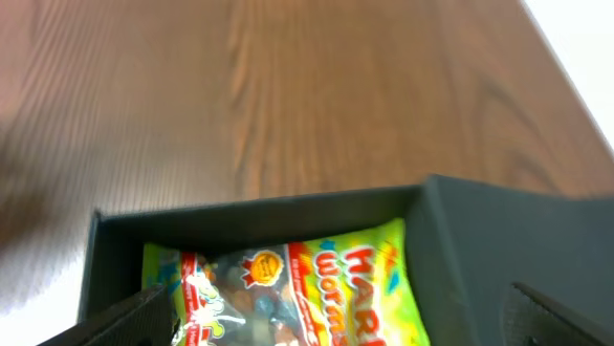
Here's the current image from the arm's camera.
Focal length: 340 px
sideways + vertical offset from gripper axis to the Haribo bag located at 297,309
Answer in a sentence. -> Move the gripper 2.3 centimeters left and 8.8 centimeters down.
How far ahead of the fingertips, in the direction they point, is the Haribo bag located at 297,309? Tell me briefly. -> Roughly 9.1 centimeters ahead of the tips.
